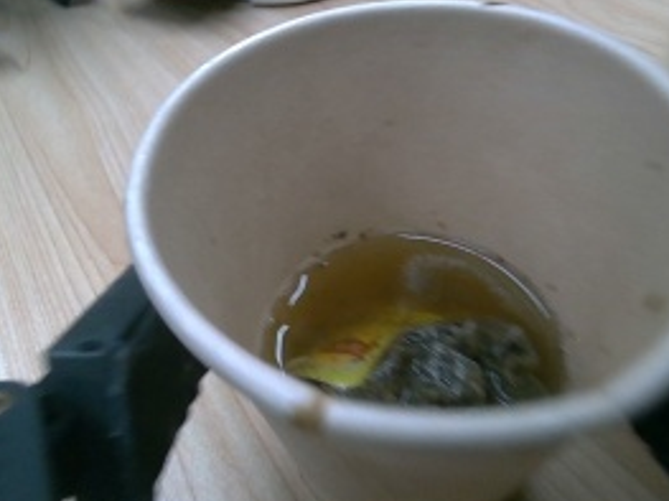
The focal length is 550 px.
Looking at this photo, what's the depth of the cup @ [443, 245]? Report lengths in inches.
Roughly 4.0 inches from the viewpoint.
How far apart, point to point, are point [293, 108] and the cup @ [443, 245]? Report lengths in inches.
I get 1.5 inches.
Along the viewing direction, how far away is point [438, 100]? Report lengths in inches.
I'd estimate 3.4 inches.
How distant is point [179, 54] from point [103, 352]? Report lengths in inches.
About 8.5 inches, straight-line.
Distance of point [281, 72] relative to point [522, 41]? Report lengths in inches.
That's roughly 1.4 inches.
